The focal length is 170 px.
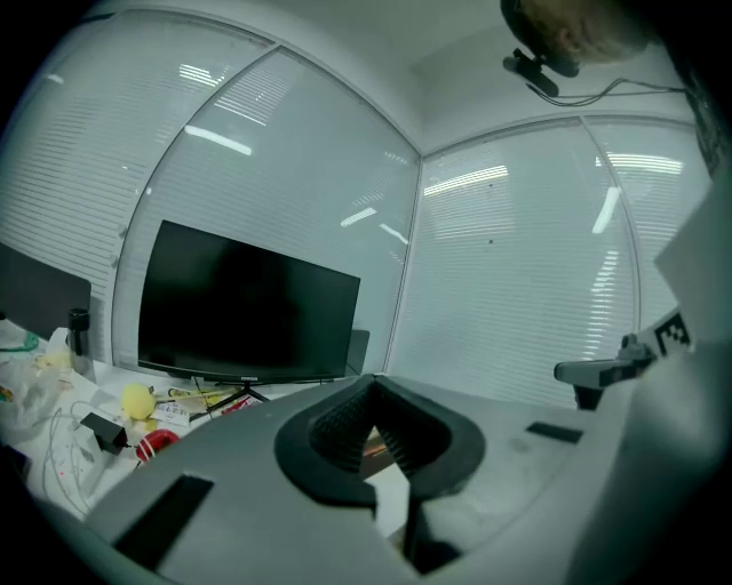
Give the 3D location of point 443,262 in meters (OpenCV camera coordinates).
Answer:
(0.420, -0.167, 0.909)

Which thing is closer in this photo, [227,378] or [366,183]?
[227,378]

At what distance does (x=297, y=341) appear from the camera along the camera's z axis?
48.4 centimetres

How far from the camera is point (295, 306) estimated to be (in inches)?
18.89

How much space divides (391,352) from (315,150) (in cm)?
115.7

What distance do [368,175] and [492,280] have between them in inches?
32.89

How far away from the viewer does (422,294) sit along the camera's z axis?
968 mm

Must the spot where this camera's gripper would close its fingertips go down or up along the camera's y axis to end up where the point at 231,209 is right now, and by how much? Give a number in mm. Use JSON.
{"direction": "up", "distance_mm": 339}

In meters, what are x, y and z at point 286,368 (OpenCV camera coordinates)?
(-0.241, 0.227, 0.460)

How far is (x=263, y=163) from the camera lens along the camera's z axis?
0.51m

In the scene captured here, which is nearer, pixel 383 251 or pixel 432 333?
pixel 432 333

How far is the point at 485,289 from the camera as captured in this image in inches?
28.15

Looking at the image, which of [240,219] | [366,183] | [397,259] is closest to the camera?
[240,219]

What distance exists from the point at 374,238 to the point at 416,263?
32.4 cm

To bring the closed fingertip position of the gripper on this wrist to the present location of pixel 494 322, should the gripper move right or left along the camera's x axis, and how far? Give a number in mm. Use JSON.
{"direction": "right", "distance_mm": 551}

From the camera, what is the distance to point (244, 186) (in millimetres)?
486

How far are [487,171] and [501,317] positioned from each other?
2.763 feet

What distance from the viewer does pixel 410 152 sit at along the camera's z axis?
42.64 inches

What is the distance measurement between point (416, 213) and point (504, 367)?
103.6 centimetres

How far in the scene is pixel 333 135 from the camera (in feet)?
2.24

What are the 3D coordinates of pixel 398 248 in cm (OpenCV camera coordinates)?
(18.8, -26.7, 102.8)

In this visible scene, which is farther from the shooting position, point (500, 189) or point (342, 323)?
point (500, 189)

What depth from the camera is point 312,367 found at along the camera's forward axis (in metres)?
0.51

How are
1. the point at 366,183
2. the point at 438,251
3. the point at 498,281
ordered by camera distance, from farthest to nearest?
the point at 438,251 → the point at 366,183 → the point at 498,281

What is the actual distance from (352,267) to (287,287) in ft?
1.33

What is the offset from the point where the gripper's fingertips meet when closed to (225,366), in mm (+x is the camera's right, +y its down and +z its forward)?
(-379, 141, 246)

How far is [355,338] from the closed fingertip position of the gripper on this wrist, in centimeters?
71.5
